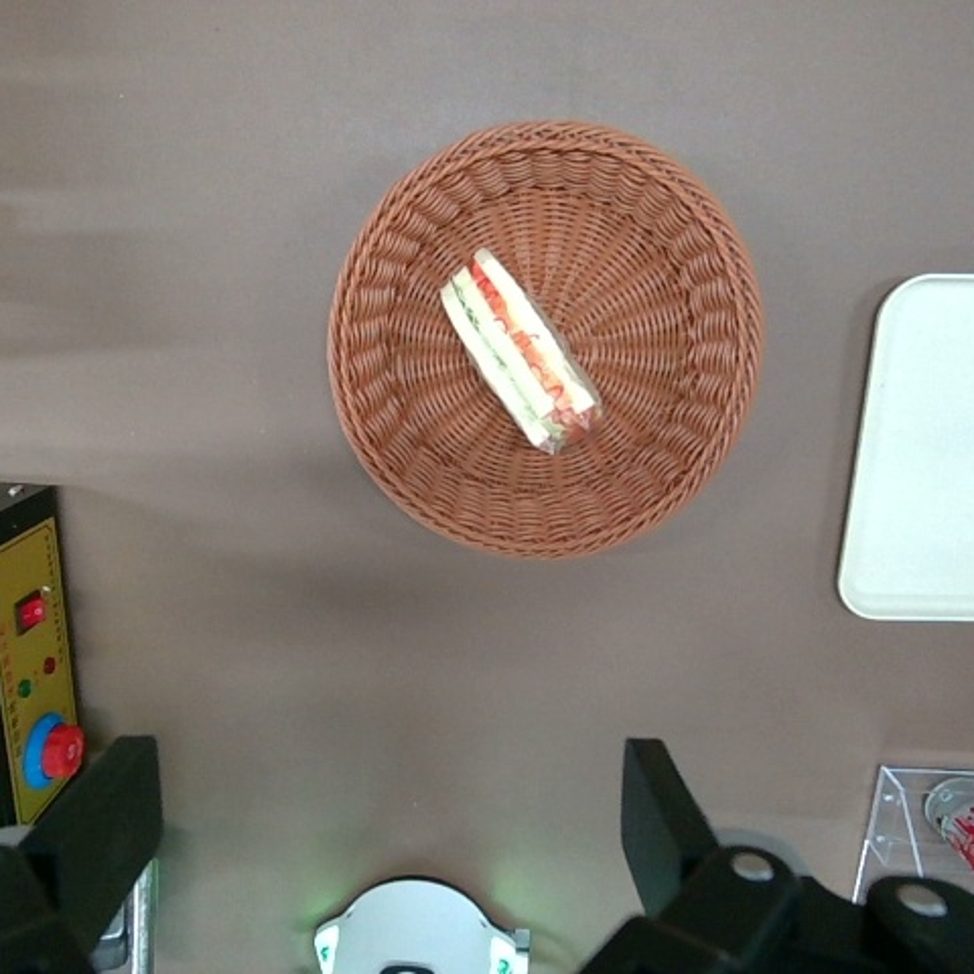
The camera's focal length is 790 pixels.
<question>I want to add a text label beside the sandwich on its side away from the gripper. Should it go to the right or left of the sandwich?
(A) right
(B) left</question>
<answer>(A)</answer>
<question>When packing items in order from the camera's right side to its left side, would the gripper be packed before the sandwich?
(A) yes
(B) no</question>
<answer>(B)</answer>
